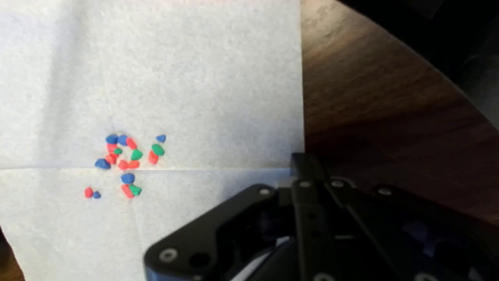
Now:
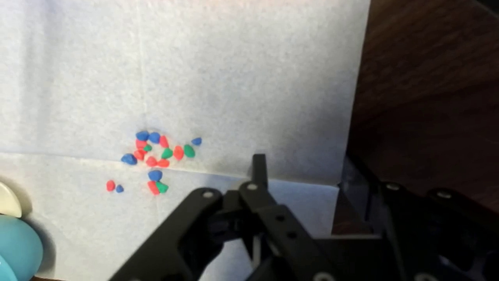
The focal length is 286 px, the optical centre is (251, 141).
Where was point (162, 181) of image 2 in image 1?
moved
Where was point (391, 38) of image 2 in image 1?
[318, 65]
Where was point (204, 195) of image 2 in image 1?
on the gripper
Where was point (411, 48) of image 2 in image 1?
[336, 76]
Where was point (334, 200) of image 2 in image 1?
hidden
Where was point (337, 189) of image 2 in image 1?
hidden
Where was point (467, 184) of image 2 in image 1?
hidden
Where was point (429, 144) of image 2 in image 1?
[357, 170]
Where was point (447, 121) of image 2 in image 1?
[373, 148]
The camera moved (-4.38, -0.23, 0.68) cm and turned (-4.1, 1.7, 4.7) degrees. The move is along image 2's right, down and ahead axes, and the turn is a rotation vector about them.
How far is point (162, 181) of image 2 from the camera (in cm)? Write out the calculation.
Same point in image 1: it moved, so can't triangulate
Estimated depth: about 19.3 cm
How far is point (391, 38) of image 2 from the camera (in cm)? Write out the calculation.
Same point in image 1: (318, 65)
Lens distortion: small
Without the rotation = (318, 65) rotated by (4.1, -1.7, -4.7) degrees = (303, 38)
Disparity in x = 303 - 391 = -88 px
Pixels from centre = 303 - 251 = 52 px
Depth = (focal length * move right - pixels from centre * move ahead) / disparity = (286 * (-4.38) - 52 * 0.68) / (-88) = (-1252.68 - 35.36) / (-88) = -1288.04 / (-88) = 14.6 cm
